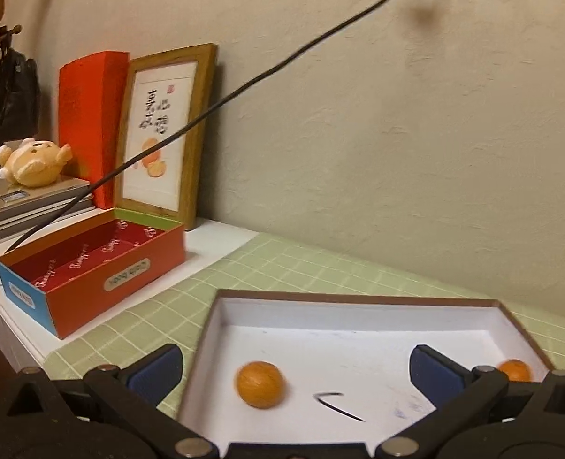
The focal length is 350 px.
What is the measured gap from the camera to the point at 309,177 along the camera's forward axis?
0.578 m

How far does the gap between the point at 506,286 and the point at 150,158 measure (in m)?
0.684

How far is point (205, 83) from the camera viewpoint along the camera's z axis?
0.571 m

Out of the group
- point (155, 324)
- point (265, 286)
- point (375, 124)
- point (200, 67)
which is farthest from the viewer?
point (200, 67)

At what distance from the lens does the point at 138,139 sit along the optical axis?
2.224ft

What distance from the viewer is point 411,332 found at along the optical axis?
0.362 metres

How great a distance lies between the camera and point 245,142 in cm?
62.4

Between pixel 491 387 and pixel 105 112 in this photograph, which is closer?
pixel 491 387

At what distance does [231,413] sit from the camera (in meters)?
0.253

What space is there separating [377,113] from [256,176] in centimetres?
24.5

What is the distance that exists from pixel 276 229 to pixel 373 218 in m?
0.183

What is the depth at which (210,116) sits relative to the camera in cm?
64.8

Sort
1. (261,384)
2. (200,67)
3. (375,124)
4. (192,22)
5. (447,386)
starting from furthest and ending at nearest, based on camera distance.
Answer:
(192,22) > (200,67) > (375,124) > (261,384) > (447,386)

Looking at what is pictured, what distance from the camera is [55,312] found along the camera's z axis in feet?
0.998

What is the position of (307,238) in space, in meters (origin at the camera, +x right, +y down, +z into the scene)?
(0.043, 0.016, 0.609)

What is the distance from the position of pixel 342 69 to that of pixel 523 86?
27.3cm

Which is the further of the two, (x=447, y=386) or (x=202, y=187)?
(x=202, y=187)

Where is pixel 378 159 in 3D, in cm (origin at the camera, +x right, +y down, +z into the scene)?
(14.4, -10.9, 51.3)

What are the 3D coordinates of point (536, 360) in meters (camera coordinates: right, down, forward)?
(0.252, 0.124, 0.262)

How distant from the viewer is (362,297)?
359mm

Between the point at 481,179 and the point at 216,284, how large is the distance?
39.7cm

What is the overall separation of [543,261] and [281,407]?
0.432 metres

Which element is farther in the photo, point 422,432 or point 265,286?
point 265,286
